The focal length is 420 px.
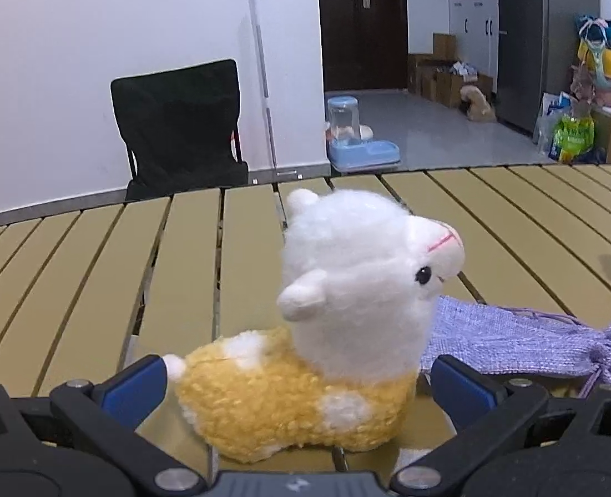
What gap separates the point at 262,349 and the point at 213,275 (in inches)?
6.50

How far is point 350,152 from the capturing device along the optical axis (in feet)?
5.657

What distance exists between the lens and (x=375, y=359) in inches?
5.58

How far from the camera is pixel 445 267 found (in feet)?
0.439

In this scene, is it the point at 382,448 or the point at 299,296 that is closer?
the point at 299,296

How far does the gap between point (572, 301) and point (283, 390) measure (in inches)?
9.03

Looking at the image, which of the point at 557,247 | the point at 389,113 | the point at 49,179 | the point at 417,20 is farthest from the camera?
the point at 417,20

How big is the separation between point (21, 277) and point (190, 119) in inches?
33.60

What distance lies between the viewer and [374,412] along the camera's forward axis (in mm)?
152

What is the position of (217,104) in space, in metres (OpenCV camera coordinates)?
(-0.242, -0.400, 1.087)

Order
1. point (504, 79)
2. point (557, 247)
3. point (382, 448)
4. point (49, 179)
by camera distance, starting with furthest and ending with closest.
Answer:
point (504, 79) → point (49, 179) → point (557, 247) → point (382, 448)

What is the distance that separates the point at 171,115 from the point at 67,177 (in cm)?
82.1

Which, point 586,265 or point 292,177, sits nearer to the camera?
point 586,265

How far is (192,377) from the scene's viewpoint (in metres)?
0.162

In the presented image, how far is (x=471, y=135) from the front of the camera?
2.486 metres

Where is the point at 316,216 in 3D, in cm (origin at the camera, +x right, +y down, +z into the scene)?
(0.3, -1.0, 13.4)

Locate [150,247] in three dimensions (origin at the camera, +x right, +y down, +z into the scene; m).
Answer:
(-0.143, -0.001, 0.364)

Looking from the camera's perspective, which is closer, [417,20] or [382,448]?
[382,448]

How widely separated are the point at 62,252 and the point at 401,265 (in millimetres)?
366

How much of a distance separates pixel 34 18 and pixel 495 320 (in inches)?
71.80

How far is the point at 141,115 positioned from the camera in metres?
1.058

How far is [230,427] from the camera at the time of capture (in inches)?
6.16

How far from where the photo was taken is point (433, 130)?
8.488 feet
